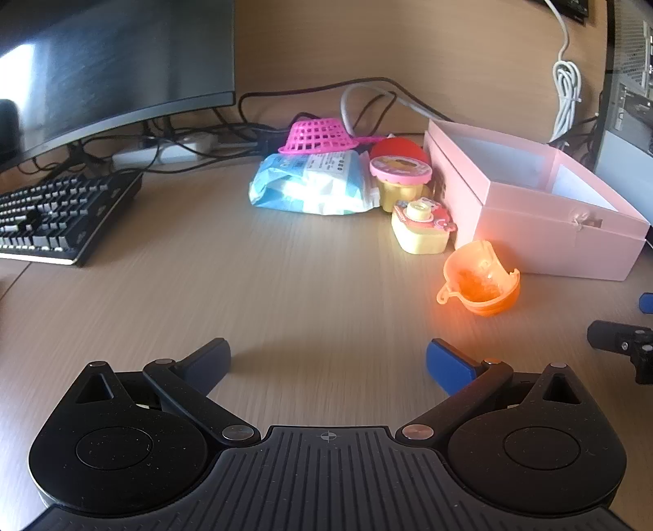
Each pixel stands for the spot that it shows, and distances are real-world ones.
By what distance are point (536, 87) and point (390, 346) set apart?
1.603 ft

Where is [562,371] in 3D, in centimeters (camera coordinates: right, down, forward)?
(7.7, 3.4, 7.5)

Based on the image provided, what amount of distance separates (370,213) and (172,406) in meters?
0.23

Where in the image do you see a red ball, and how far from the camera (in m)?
(398, 147), 0.296 m

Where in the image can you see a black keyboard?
[61, 213]

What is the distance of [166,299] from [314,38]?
396mm

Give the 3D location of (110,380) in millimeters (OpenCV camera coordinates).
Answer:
(-65, 33, 71)

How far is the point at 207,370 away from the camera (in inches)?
4.36

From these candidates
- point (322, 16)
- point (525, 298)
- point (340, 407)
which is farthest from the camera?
point (322, 16)

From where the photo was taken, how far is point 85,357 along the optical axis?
0.14 meters

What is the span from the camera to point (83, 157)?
376 mm

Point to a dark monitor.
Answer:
[102, 61]

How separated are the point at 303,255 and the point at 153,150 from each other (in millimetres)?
338

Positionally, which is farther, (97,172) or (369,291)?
(97,172)

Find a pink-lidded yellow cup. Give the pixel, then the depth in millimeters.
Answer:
[400,175], 243 millimeters

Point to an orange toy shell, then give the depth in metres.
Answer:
(480, 280), 0.186 metres

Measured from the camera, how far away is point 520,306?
18.2 centimetres

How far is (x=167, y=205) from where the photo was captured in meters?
0.29

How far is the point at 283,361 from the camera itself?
155 millimetres

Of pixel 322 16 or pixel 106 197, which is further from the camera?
pixel 322 16

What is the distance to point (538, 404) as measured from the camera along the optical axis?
2.41 inches

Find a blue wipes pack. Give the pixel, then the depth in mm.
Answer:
[312, 184], 247 mm

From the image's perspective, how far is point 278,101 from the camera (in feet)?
1.36
